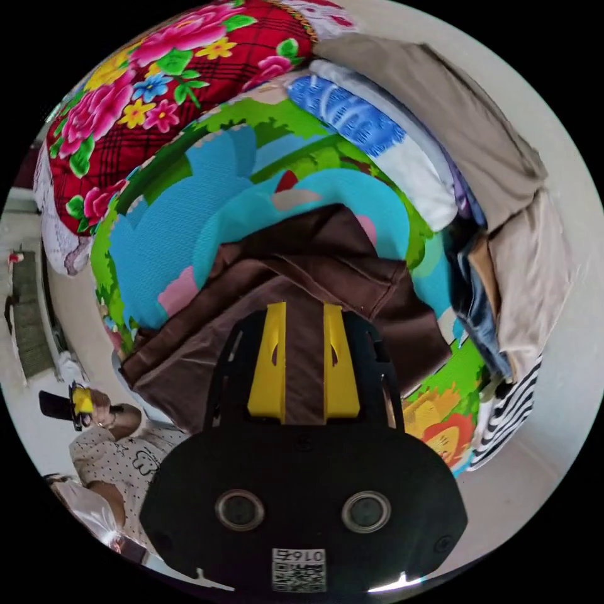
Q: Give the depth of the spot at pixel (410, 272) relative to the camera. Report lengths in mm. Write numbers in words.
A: Three hundred thirty-five millimetres
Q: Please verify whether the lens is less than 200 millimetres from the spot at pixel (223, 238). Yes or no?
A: No
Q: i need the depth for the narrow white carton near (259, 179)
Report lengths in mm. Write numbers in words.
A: No narrow white carton in view
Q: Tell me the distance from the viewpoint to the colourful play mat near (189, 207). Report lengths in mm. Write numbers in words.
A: Three hundred three millimetres
